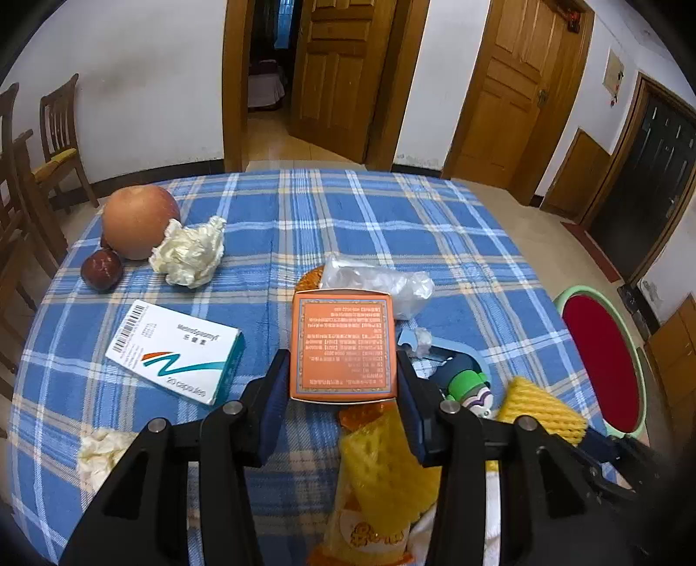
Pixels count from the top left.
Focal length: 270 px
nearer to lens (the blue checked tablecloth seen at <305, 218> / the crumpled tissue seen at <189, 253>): the crumpled tissue
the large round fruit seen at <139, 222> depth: 0.162 metres
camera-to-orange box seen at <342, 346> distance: 0.108 metres
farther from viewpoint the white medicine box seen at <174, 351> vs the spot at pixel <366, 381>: the white medicine box seen at <174, 351>
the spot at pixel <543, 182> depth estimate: 1.671 metres
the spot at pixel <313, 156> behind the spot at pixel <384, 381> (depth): 1.609 metres
